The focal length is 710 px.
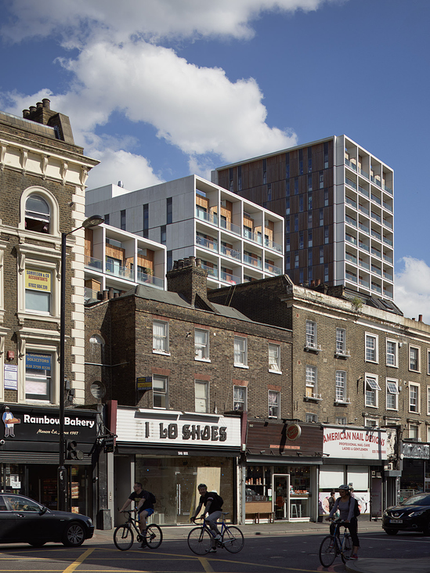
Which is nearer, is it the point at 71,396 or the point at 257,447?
the point at 71,396

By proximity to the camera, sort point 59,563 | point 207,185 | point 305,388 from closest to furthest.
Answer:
point 59,563 → point 305,388 → point 207,185

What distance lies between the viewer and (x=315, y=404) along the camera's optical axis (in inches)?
1548

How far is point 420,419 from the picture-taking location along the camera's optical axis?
47.4 meters

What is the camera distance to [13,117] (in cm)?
2930

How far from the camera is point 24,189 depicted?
2753 centimetres

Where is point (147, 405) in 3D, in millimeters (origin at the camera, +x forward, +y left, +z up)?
(30594, 2898, -5105)

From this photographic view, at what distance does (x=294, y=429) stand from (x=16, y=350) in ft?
49.5

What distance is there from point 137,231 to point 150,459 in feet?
164

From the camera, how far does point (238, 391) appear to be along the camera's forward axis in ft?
116

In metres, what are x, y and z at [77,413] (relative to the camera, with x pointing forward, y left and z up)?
(27.25, 5.28, -4.88)

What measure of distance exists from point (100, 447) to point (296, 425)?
11115 millimetres

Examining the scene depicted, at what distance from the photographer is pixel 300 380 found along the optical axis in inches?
1516

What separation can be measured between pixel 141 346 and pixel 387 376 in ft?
66.2

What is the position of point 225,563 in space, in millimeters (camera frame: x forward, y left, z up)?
(15617, -224, -6098)

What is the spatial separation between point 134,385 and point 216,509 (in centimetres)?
1343

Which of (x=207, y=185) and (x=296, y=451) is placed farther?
(x=207, y=185)

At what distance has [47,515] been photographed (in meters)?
18.6

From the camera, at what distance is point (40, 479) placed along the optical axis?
86.6ft

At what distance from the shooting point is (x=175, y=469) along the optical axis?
31109mm

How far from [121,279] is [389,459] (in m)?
29.3

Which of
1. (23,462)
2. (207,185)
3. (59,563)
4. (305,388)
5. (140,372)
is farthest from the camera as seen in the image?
(207,185)
